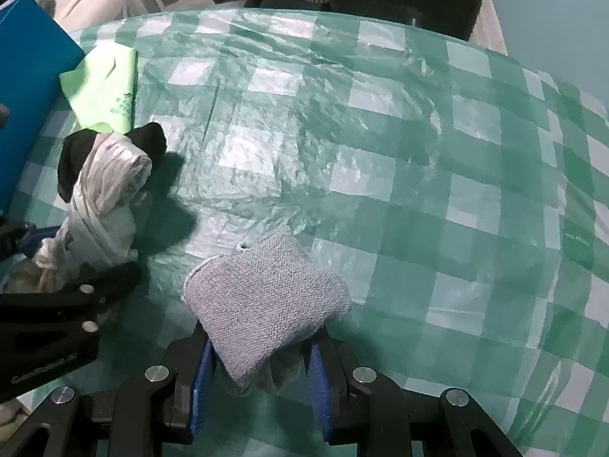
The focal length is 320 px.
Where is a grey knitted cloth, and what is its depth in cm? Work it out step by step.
Location: (263, 299)
Endpoints: (209, 337), (310, 259)
Span in the image = sqrt((310 - 209)**2 + (337 - 259)**2) = 128 px
True span ~ 4.2 cm
Depth = focal length * true span / span in the image = 320 * 4.2 / 128 = 10.5 cm
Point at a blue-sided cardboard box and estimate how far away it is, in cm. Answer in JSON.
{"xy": [16, 56], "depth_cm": 19.4}
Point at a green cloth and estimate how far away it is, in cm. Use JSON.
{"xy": [98, 91], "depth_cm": 23.7}
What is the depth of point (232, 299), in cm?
9.9
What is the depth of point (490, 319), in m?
0.14
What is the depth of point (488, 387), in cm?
12.9
